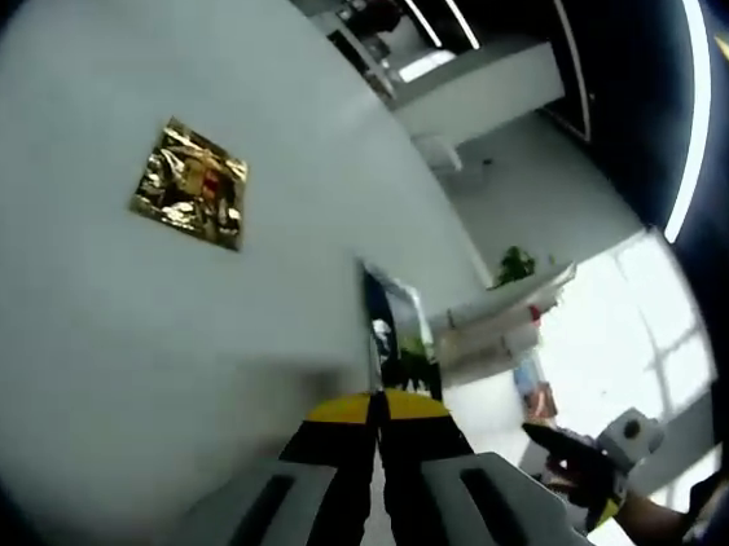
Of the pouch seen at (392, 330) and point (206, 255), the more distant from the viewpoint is the pouch seen at (392, 330).
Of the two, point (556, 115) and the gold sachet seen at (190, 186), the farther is point (556, 115).
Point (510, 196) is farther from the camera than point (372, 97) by 2026 millimetres.
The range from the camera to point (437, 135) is 1065 millimetres.
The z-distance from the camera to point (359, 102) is 539 millimetres.
